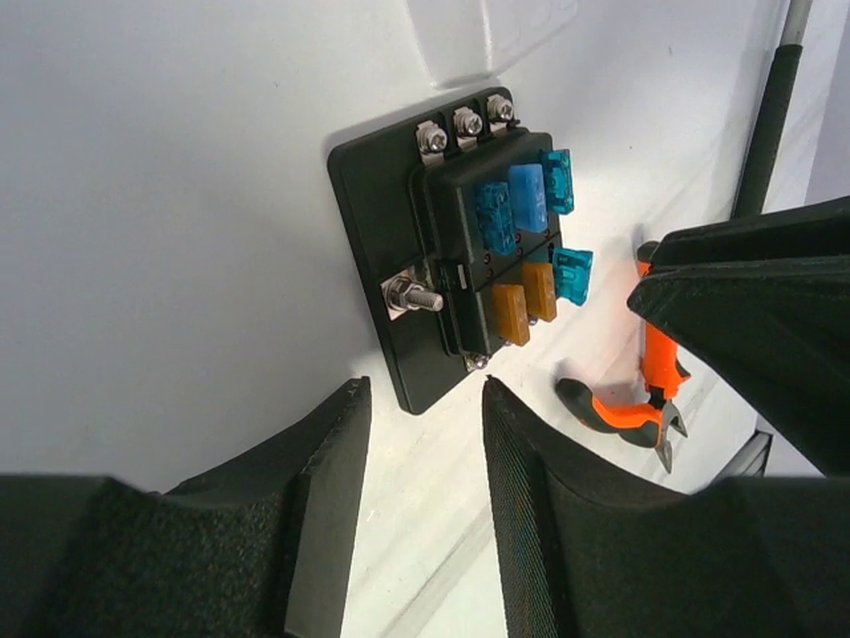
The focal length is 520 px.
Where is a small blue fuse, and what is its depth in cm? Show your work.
Position in the image: (494, 213)
Edge pixels: (489, 182), (500, 254)
Size in the image = sqrt((500 - 489)^2 + (254 - 182)^2) = 73 px
Real size ≈ 1.9 cm
Depth = focal length * real size / size in the image = 520 * 1.9 / 73 = 13.5 cm
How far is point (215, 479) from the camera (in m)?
0.08
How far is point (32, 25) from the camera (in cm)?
8.4
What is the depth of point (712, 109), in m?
0.28
